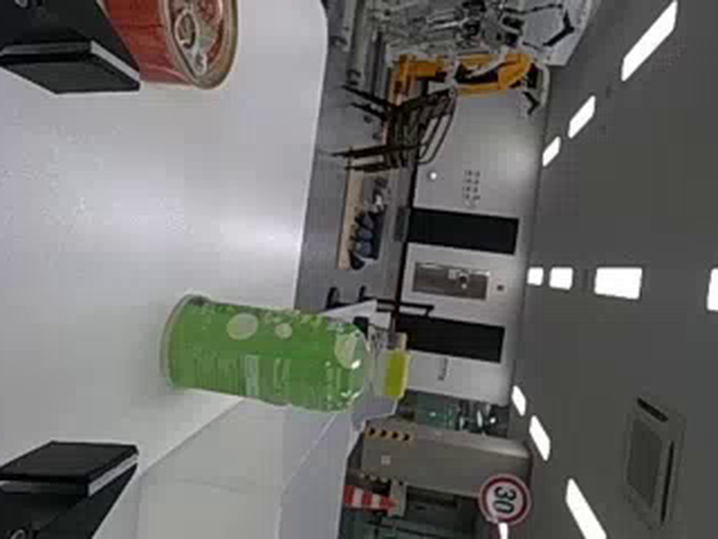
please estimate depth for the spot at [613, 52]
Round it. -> 20 ft
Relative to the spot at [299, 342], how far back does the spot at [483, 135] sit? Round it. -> 29 ft
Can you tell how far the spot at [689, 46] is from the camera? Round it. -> 13 ft
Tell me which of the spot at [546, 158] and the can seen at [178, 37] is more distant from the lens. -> The spot at [546, 158]
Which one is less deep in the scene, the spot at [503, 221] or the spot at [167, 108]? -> The spot at [167, 108]
